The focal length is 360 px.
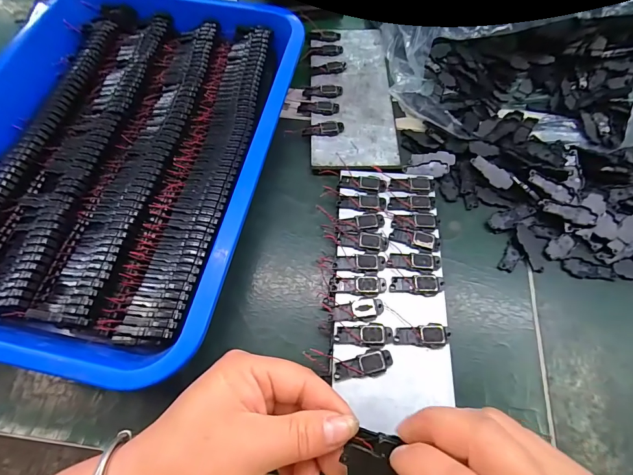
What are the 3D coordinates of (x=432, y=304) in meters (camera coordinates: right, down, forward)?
(0.084, 0.048, 0.262)

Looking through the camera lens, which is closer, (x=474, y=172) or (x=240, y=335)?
(x=240, y=335)

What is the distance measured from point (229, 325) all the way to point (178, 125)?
0.174 m

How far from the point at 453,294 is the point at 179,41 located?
359mm

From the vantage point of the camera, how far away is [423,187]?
0.302 m

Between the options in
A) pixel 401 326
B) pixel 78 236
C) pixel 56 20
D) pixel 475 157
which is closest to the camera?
pixel 401 326

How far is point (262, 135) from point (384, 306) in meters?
0.163

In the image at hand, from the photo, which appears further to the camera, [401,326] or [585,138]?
[585,138]

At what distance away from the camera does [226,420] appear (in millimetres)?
170

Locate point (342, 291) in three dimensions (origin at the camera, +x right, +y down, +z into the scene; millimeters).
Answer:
(19, 39, 266)

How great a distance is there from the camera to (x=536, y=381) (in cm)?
25.5

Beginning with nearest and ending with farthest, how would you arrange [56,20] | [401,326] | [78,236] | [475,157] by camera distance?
[401,326]
[78,236]
[475,157]
[56,20]

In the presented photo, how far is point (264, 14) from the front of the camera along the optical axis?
36.3cm

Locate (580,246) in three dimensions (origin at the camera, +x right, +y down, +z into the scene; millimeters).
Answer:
(216, 7, 299)

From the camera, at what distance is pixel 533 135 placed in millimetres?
339

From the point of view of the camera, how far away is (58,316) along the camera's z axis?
0.784 ft

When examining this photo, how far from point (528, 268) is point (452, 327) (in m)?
0.082

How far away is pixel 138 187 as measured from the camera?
0.283 meters

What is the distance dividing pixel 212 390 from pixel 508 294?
0.227 metres

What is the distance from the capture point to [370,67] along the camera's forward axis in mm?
386

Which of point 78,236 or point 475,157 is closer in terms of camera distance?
point 78,236

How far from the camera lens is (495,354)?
10.34 inches

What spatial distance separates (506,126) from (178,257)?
312mm
